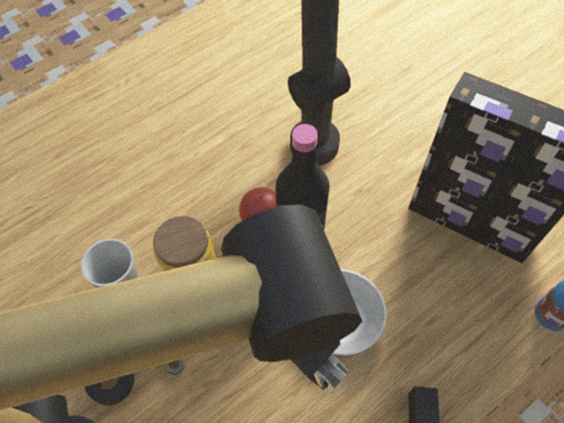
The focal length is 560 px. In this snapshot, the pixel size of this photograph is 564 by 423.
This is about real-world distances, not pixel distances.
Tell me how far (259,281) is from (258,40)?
86.7 centimetres

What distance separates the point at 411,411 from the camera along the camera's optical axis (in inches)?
30.71

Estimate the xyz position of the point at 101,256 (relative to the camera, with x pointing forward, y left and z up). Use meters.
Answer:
(0.838, 0.276, -0.069)

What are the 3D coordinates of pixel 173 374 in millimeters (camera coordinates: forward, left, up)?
(825, 163, -244)

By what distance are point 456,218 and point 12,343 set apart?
2.357 ft

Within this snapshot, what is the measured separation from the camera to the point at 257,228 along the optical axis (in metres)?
0.449

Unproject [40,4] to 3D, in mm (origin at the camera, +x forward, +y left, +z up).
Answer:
(2585, 1147, 980)

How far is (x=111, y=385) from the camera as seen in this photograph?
82.1cm

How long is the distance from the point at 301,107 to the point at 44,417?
57.9cm

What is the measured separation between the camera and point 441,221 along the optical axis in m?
0.947

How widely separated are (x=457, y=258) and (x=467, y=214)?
0.257ft

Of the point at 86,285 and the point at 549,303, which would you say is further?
the point at 86,285

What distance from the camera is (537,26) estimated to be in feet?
3.928

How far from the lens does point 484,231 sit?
2.972ft

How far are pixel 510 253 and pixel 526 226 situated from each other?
0.083 meters

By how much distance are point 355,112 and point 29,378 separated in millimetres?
829

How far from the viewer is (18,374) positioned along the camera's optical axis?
0.382 meters

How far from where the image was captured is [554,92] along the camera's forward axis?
1104 millimetres

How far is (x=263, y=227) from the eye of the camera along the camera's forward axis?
447 mm
